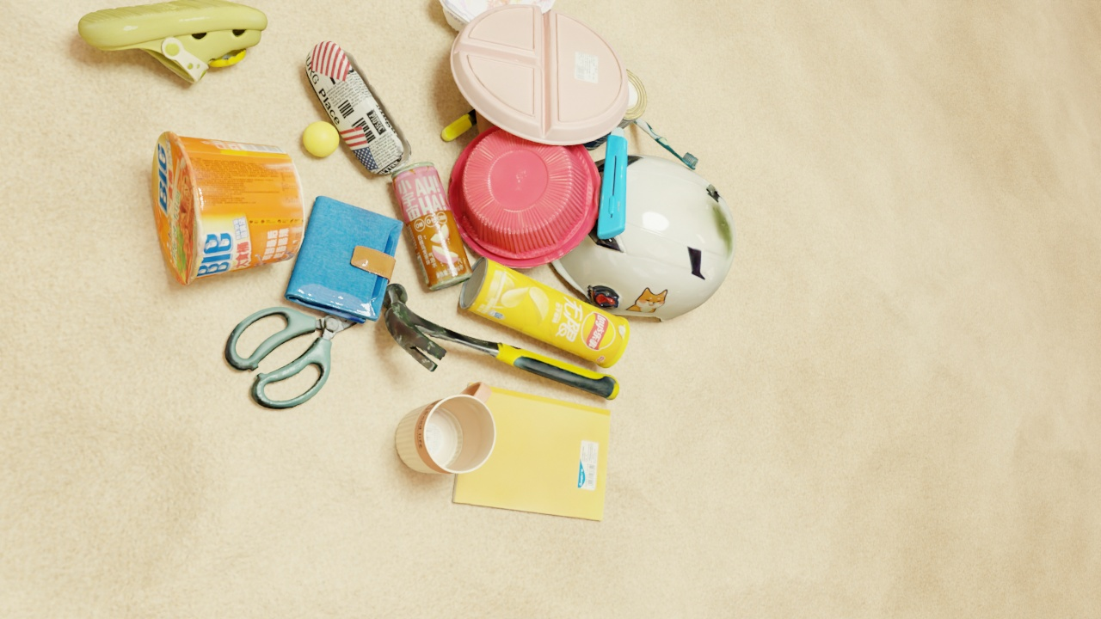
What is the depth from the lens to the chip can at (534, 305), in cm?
99.4
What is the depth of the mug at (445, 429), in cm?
88.4
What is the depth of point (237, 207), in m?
0.748
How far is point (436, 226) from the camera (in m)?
0.919
